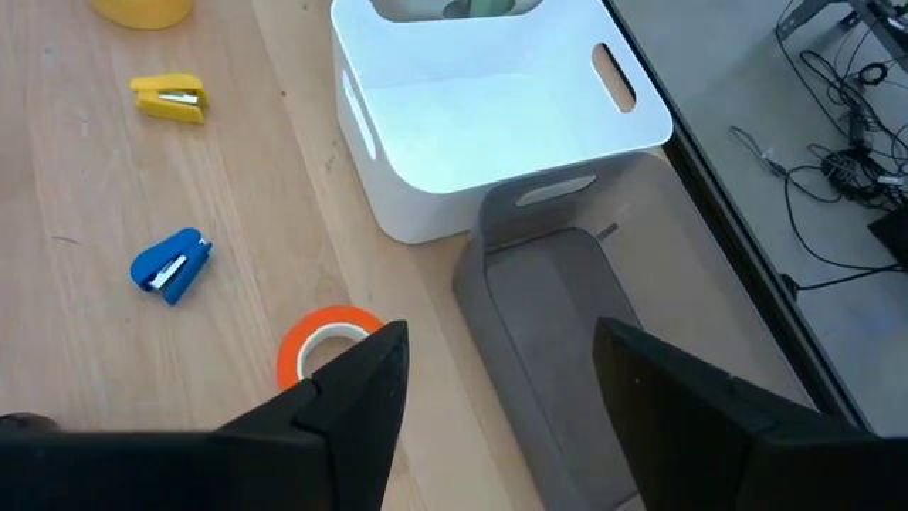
Operator: Before I go further, how long is the stapler at (165, 267)?
Robot: about 3.9 centimeters
Operator: how far away is the stapler at (165, 267) from the camera in this shot
Robot: about 23.8 centimeters
Operator: which one closer to camera, the white bin at (477, 105) or the orange tape roll at (345, 321)?
Robot: the orange tape roll
Operator: Can you estimate how far the stapler at (165, 267) is from the orange tape roll at (345, 321)?
Robot: about 9.7 centimeters
